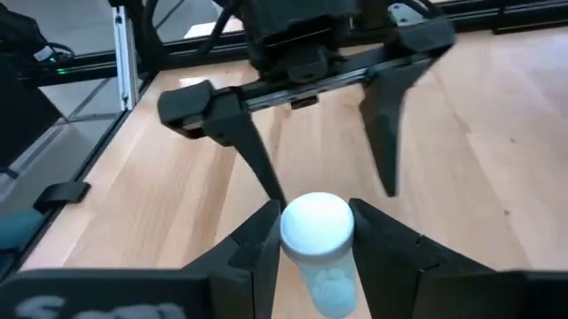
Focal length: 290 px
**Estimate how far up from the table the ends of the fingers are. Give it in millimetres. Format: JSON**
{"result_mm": 122}

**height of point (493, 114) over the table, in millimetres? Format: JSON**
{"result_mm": 0}

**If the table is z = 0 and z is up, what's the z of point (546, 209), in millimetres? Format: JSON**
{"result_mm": 0}

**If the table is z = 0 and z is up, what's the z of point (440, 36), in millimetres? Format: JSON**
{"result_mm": 128}

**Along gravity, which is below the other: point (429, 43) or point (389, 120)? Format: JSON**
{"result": "point (389, 120)"}

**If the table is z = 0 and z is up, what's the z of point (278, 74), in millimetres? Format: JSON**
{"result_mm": 123}

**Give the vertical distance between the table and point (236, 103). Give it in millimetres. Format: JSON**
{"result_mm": 118}

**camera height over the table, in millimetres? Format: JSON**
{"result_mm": 215}

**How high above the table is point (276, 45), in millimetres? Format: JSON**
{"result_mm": 142}

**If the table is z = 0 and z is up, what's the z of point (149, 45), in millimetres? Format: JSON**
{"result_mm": 45}

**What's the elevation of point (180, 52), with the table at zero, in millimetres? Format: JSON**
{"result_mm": 16}

